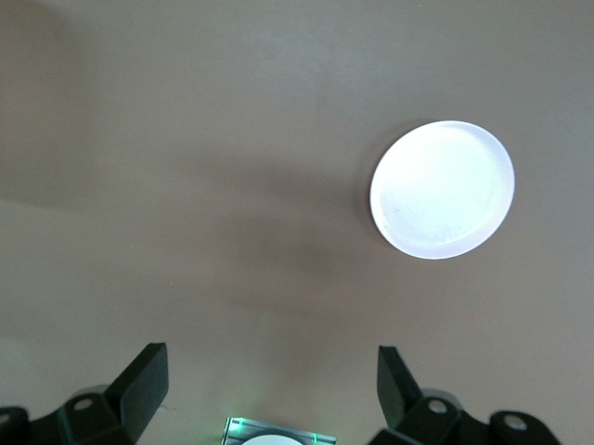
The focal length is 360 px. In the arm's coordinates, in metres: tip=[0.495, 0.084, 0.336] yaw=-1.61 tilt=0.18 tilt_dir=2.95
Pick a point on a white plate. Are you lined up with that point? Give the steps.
White plate: at (442, 194)
Spot straight below the gripper: (295, 194)
Error right in the picture ≈ 0.198 m
Error up in the picture ≈ 0.001 m
Picture right, in the arm's axes = (cos(yaw), sin(yaw)) = (cos(-1.61), sin(-1.61)) = (-0.039, -0.999)
Picture up, in the arm's axes = (-sin(yaw), cos(yaw)) = (0.999, -0.039)
Move = error right * picture right + error up * picture up = 0.198 * (-0.039, -0.999) + 0.001 * (0.999, -0.039) = (-0.007, -0.198) m
Target = tip + move = (0.495, 0.084) + (-0.007, -0.198) = (0.488, -0.114) m
Length of the move = sqrt((-0.007)^2 + (-0.198)^2) = 0.198 m
Lined up (within 0.02 m)? 0.198 >= 0.02, so no
